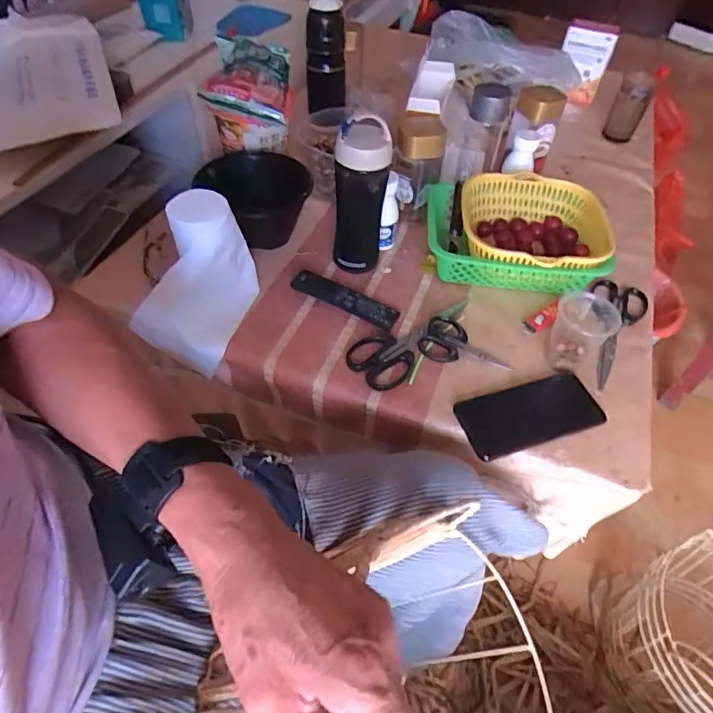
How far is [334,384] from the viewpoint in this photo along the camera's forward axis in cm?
58.1

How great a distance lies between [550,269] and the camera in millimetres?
625

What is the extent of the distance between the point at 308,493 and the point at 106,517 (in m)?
0.185

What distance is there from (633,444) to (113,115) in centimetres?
76.4

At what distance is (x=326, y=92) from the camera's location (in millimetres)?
880

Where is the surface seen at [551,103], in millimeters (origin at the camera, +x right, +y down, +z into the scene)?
(306, -397, 772)

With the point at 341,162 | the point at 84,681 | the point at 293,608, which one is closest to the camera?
the point at 293,608

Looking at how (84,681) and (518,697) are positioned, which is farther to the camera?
(518,697)

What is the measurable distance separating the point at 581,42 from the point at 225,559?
3.816 feet

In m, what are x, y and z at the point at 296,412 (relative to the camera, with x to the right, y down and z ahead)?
(-0.079, 0.074, 0.651)

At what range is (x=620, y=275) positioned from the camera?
2.320 ft

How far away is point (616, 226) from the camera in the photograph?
0.802 m

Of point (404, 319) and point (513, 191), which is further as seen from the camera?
point (513, 191)

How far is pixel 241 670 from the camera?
0.791 feet

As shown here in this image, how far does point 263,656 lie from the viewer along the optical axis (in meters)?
0.239

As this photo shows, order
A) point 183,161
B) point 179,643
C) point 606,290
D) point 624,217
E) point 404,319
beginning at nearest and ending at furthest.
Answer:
point 179,643 → point 404,319 → point 606,290 → point 624,217 → point 183,161

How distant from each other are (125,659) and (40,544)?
0.105 m

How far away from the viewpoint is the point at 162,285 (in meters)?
0.593

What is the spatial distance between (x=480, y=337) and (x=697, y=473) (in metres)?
0.710

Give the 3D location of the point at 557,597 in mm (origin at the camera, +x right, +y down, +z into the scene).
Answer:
(344, 413, 843)

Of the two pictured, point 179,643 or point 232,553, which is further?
point 179,643

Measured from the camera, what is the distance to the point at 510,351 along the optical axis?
0.622 metres

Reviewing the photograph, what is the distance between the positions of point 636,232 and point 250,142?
0.636 m
